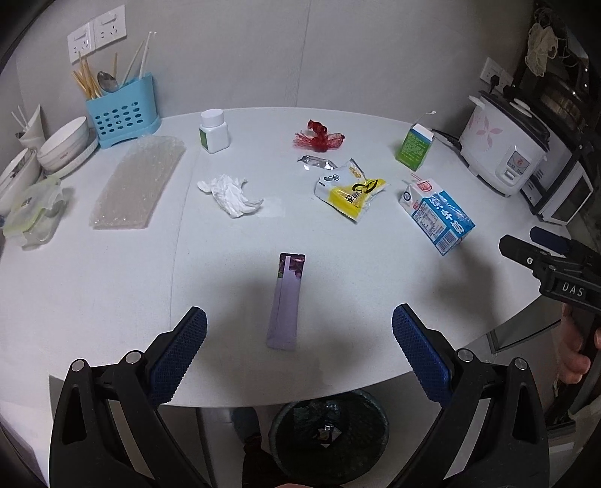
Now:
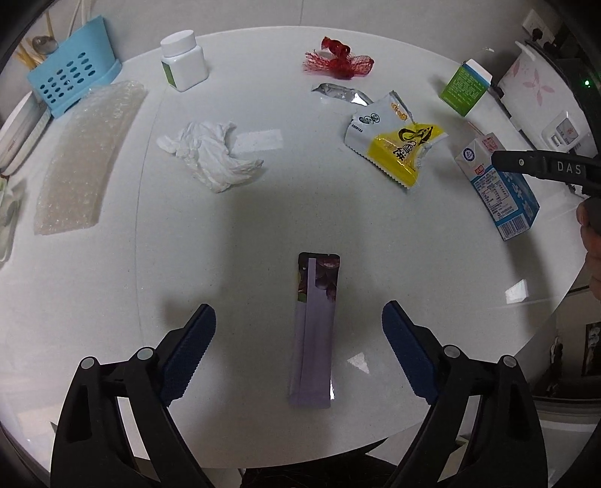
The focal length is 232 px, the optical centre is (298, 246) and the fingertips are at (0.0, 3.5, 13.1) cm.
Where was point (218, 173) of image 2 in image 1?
[236, 205]
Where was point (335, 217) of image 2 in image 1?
[304, 235]
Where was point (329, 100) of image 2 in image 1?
[309, 167]
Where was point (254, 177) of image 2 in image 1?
[257, 209]
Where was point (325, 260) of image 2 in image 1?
[296, 257]
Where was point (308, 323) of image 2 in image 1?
[283, 291]
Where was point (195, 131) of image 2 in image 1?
[225, 180]
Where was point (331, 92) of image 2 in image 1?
[311, 162]
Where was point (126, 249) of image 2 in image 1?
[169, 245]
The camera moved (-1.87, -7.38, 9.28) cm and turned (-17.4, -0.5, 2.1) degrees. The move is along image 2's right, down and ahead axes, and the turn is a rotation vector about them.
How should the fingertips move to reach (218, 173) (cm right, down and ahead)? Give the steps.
Match in image 1: (236, 205)
Lens distortion: too large to triangulate
Estimated depth ≈ 14.6 cm
Right of the camera ≈ -5.5 cm
Down from the camera ≈ -5.0 cm
Offset = (right, down, depth) − fingertips = (-5.5, -5.0, 14.6) − (0.0, 3.5, 13.1) = (-5.5, -8.5, 1.5) cm
Between the fingers? no
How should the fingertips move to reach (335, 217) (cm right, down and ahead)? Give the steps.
Match in image 1: (304, 235)
Lens distortion: small
With the camera's turn undone = (304, 235) rotated by (17.4, 0.5, -2.1) degrees = (305, 161)
Shift in y = 161 − 217 = -56 px
Pixels from centre = 161 − 246 = -85 px
Depth = (focal length × move down − pixels from centre × move ahead) ÷ shift = (232 × (-7.38) − (-85) × 9.28) ÷ (-56) = (-1712.16 − (-788.8)) ÷ (-56) = -923.36 ÷ (-56) = 16.5 cm
Right of the camera = (x − centre x) × depth ÷ focal length = (335 − 298) × 16.5 ÷ 232 = 2.6 cm
Down from the camera = (y − centre y) × depth ÷ focal length = (217 − 246) × 16.5 ÷ 232 = -2.1 cm
Offset = (right, down, depth) − fingertips = (2.6, -2.1, 16.5) − (0.0, 3.5, 13.1) = (2.6, -5.6, 3.4) cm
Between the fingers? no
